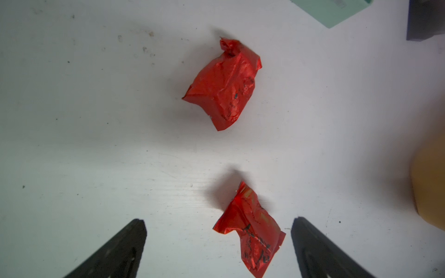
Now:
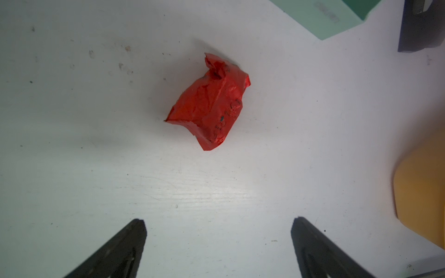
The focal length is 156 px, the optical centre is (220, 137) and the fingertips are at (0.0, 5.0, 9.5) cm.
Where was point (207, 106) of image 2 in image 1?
[222, 82]
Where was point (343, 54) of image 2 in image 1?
[350, 42]
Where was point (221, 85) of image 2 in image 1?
[236, 60]
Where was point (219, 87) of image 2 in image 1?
[234, 63]
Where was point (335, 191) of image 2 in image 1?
[349, 180]
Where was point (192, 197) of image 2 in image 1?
[206, 177]
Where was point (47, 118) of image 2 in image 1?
[80, 95]
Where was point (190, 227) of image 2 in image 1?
[204, 208]
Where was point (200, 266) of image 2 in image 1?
[213, 249]
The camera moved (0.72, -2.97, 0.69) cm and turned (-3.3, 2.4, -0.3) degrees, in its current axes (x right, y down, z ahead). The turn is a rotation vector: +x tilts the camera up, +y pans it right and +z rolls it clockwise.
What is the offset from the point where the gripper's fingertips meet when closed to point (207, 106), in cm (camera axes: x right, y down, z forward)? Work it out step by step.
Match in image 1: (222, 82)
Lens distortion: small
Corrected for the turn = (222, 82) rotated by (3.3, -2.4, 0.3) degrees = (216, 72)
Parallax in y = 72 − 106 = -34 px
Pixels from centre = 72 − 137 = -65 px
Depth = (focal length × move down − pixels from centre × move ahead) / parallax = (156 × (-2.97) − (-65) × 0.69) / (-34) = (-463.32 − (-44.85)) / (-34) = -418.47 / (-34) = 12.3 cm
Right of the camera ≈ -1.1 cm
Down from the camera ≈ -2.2 cm
From the fingertips = (right, down, depth) − fingertips = (-1.1, -2.2, 12.3) − (0.0, 5.0, 9.5) = (-1.1, -7.2, 2.8) cm
Is that point where the fingertips would close? no
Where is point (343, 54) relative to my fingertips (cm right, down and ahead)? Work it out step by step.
Match in image 1: (350, 42)
Lens distortion: small
Corrected for the turn = (350, 42) rotated by (3.3, -2.4, 0.3) degrees = (344, 33)
Parallax in y = 33 − 54 = -21 px
Pixels from centre = 33 − 137 = -104 px
Depth = (focal length × move down − pixels from centre × move ahead) / parallax = (156 × (-2.97) − (-104) × 0.69) / (-21) = (-463.32 − (-71.76)) / (-21) = -391.56 / (-21) = 18.6 cm
Right of the camera ≈ 14.7 cm
Down from the camera ≈ -9.3 cm
From the fingertips = (right, down, depth) − fingertips = (14.7, -9.3, 18.6) − (0.0, 5.0, 9.5) = (14.7, -14.3, 9.1) cm
Is that point where the fingertips would close? no
